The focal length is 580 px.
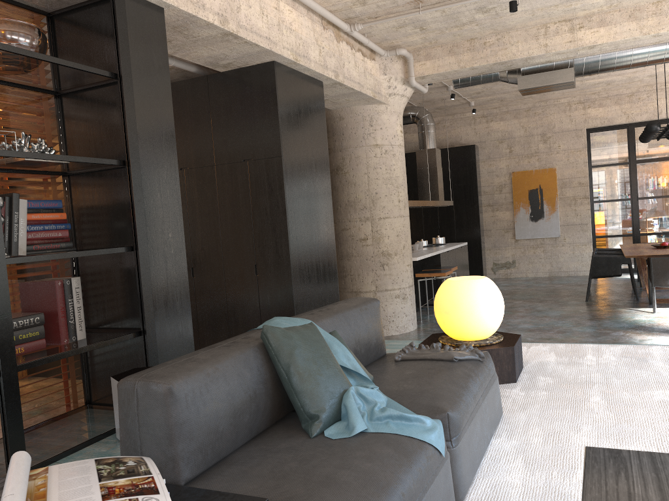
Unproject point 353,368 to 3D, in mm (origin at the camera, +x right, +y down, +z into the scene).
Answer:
(75, 479, 2339)

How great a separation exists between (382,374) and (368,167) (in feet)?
16.9

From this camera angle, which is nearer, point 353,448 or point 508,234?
point 353,448

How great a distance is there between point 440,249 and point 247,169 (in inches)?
206

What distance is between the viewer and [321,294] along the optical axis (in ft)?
18.9

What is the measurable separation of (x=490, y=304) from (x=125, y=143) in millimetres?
2444

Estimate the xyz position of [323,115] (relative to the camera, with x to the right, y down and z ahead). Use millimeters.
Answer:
(-112, -1407, 6013)

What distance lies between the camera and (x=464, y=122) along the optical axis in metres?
13.2

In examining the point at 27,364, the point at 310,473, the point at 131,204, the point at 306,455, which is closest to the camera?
the point at 310,473

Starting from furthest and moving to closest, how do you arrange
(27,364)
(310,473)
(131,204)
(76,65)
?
(131,204)
(76,65)
(27,364)
(310,473)

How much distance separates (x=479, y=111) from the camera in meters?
13.0

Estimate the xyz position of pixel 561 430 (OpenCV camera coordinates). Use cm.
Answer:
(110, 87, 281)

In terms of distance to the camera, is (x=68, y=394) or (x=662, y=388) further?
(x=68, y=394)

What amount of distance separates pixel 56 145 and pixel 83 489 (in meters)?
3.13

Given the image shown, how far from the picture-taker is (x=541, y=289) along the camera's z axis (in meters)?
10.7

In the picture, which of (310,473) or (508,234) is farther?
(508,234)

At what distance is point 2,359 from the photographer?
104 inches

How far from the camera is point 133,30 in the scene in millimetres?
3497

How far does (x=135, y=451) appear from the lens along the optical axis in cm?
169

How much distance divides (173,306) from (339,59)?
11.7 feet

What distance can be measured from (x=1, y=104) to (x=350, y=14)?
144 inches

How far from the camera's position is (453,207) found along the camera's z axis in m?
13.0

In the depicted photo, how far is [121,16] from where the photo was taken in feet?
11.2
